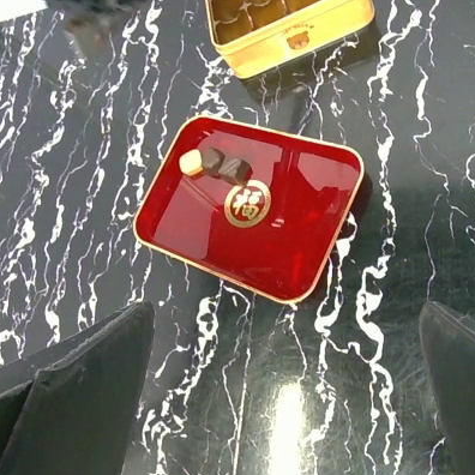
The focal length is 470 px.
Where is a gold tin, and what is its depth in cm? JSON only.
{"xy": [329, 7], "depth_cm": 49.9}
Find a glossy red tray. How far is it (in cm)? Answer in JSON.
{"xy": [263, 235], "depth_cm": 49.3}
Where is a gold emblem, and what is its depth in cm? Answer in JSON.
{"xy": [246, 205], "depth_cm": 51.2}
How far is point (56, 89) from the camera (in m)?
0.706
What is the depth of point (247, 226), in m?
0.504
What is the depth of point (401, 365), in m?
0.406
